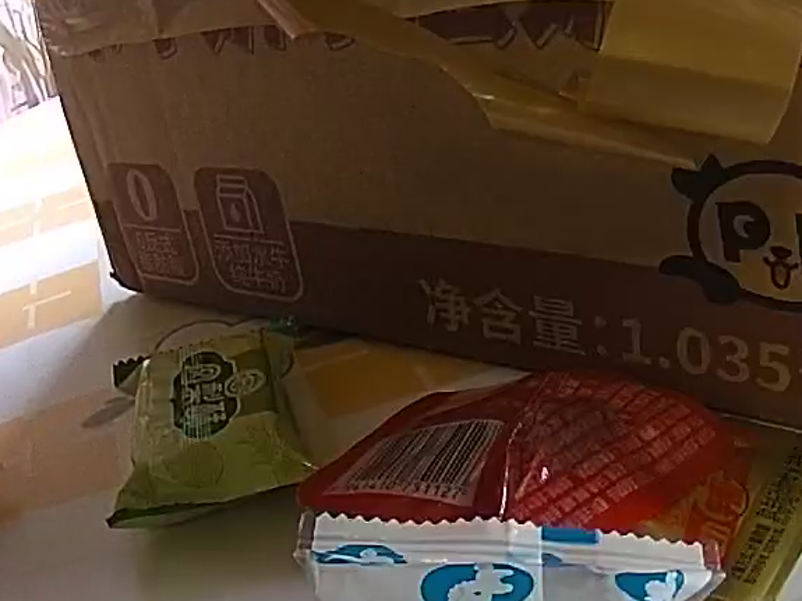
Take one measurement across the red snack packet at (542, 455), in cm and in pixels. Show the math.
Physical size ≈ 8.4 cm
Edges: (370, 432), (743, 482)
Size in pixels = √((743 - 370)² + (482 - 432)²) = 376 px
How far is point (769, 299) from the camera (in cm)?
21.5
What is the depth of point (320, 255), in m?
0.279
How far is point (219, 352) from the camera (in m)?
0.267
